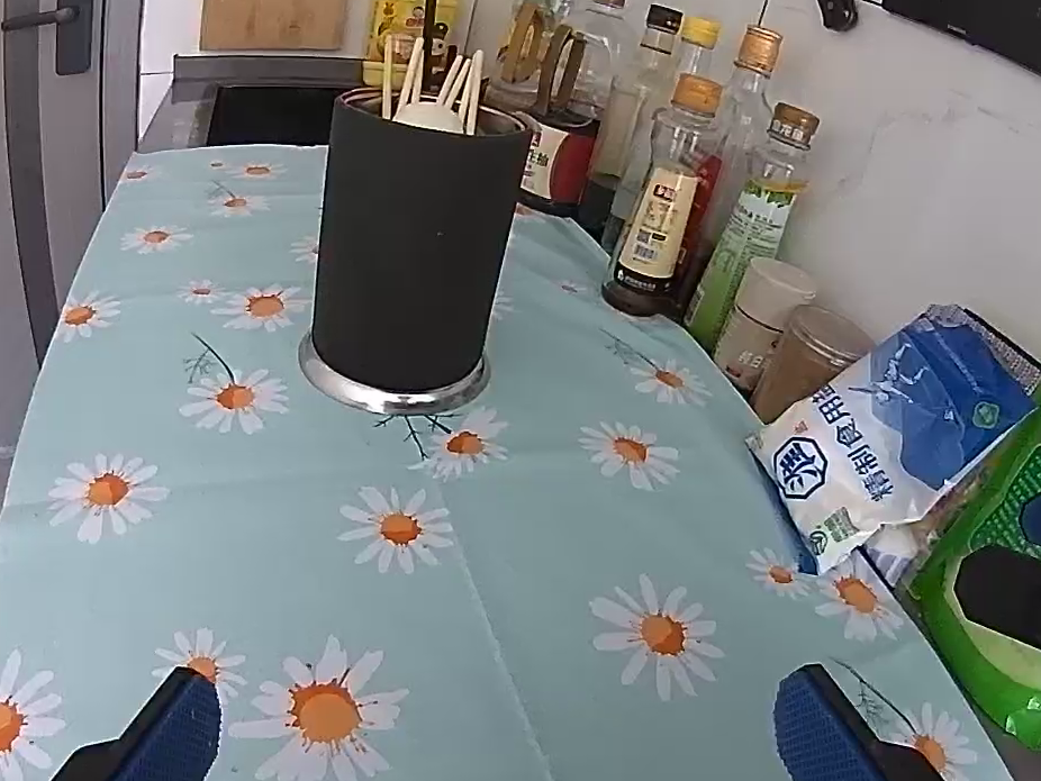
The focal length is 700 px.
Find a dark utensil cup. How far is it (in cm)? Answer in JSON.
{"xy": [419, 208], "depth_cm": 31.8}
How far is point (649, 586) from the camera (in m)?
0.33
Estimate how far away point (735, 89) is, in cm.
45.6
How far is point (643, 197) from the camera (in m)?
0.49
